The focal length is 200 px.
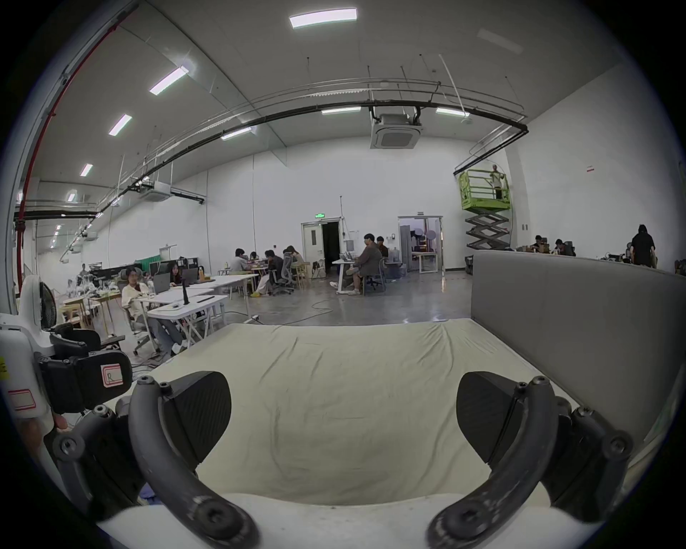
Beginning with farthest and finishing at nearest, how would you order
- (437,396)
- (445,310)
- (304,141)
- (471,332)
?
1. (304,141)
2. (445,310)
3. (471,332)
4. (437,396)

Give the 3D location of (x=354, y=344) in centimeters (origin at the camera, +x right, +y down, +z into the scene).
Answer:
(7.0, 40.9, 114.3)

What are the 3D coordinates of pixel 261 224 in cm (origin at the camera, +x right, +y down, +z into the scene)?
(-315.0, -191.0, 728.7)

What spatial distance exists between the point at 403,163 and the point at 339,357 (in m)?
7.483

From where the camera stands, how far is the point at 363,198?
6866 mm

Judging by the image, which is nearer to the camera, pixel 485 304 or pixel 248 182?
pixel 485 304

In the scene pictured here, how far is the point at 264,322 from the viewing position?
298.1cm

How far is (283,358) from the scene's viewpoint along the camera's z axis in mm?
1008

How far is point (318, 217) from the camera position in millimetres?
7095

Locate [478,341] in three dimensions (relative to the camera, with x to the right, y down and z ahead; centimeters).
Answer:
(77.8, 38.6, 95.7)

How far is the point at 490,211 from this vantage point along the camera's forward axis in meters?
5.393

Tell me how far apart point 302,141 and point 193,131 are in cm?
398.8

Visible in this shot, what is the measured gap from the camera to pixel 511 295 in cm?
82.3

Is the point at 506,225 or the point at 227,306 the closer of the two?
the point at 227,306

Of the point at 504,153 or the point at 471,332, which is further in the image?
the point at 504,153

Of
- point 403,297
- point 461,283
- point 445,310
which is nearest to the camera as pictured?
point 445,310

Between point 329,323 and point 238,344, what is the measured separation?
5.863 ft

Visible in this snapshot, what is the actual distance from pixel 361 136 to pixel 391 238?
4.049 m

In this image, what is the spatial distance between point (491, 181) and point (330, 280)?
6.679 meters

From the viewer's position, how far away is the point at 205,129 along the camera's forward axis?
298.4 cm

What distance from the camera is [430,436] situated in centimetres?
44.9

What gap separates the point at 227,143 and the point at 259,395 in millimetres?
8031

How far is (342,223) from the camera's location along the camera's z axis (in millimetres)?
7031
